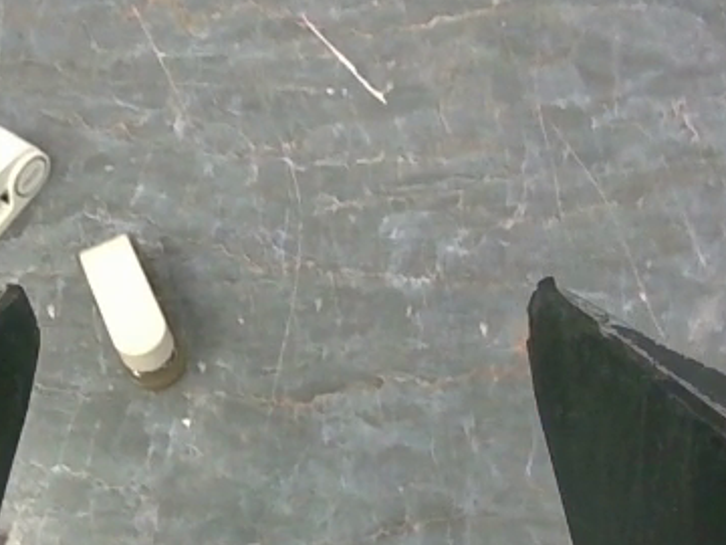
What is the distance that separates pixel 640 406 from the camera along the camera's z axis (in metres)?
0.107

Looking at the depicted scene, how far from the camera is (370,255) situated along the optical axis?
15.63 inches

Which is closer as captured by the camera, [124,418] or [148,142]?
[124,418]

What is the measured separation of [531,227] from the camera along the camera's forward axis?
407 millimetres

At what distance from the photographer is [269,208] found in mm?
402

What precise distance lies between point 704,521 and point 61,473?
310 mm

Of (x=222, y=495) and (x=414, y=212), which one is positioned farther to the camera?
(x=414, y=212)

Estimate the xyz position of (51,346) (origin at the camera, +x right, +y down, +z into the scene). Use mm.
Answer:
(-136, 32, 373)

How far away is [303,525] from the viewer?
13.86 inches

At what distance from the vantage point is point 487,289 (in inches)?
15.49

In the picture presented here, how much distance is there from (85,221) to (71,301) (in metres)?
0.040

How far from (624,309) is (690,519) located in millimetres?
309

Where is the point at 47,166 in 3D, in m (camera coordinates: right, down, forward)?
(-0.148, -0.049, 0.395)

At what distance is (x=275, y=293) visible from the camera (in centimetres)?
38.7

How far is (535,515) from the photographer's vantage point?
1.178 ft

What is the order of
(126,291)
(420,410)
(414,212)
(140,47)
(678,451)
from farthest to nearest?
(140,47)
(414,212)
(420,410)
(126,291)
(678,451)

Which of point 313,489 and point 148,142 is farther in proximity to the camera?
point 148,142

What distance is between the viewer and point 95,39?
17.05 inches

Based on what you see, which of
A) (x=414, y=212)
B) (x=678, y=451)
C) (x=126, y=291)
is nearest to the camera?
(x=678, y=451)

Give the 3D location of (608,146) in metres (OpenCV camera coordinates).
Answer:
(0.116, -0.061, 0.425)

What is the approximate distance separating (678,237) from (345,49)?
182mm

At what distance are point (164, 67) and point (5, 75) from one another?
8.1 centimetres

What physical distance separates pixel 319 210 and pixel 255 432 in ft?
0.346
